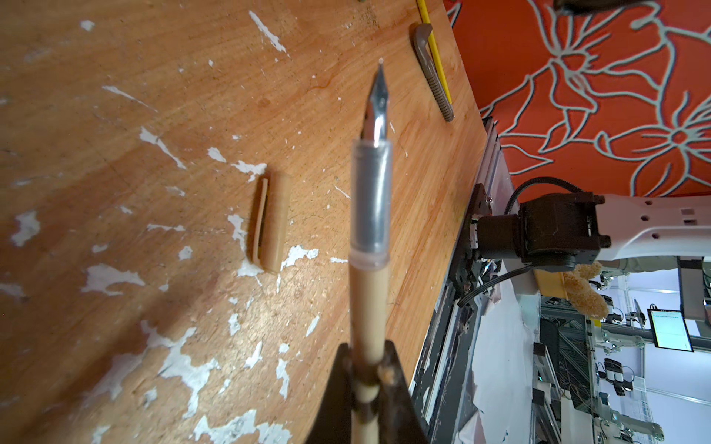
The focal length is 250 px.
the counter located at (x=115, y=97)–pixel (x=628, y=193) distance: 32.4in
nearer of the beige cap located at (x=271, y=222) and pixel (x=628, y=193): the beige cap located at (x=271, y=222)
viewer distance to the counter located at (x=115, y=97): 4.4in
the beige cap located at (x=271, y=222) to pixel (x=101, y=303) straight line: 3.0in
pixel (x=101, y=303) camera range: 4.0in
